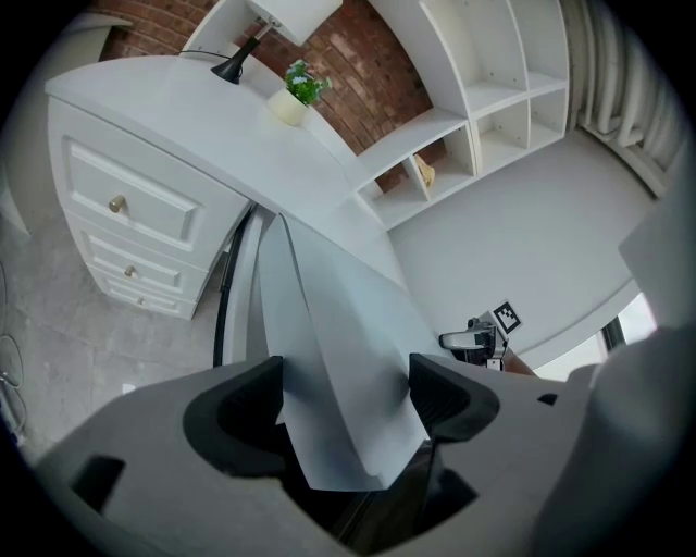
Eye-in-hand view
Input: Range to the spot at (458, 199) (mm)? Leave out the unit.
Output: 910
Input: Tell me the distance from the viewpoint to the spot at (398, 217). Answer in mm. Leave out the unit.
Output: 750
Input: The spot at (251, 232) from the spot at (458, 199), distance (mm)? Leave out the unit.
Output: 1204
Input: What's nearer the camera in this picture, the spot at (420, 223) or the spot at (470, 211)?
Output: spot at (470, 211)
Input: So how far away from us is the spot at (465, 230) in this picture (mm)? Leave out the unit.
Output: 833
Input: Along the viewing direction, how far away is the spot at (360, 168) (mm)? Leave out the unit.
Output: 607
